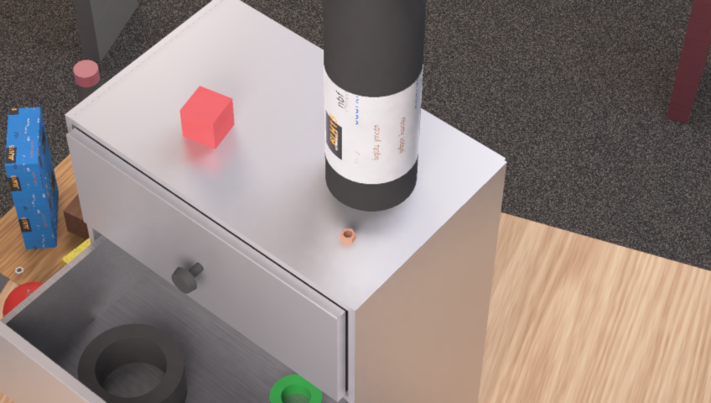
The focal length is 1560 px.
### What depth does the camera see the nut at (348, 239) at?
1.44m

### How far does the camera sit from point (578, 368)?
1.91m

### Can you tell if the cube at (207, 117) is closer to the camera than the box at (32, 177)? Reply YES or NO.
YES

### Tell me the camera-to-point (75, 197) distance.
2.02m

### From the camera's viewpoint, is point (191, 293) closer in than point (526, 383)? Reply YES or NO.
YES

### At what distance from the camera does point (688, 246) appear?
3.08m

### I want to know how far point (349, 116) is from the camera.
1.38m

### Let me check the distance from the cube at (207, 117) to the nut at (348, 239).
0.19m

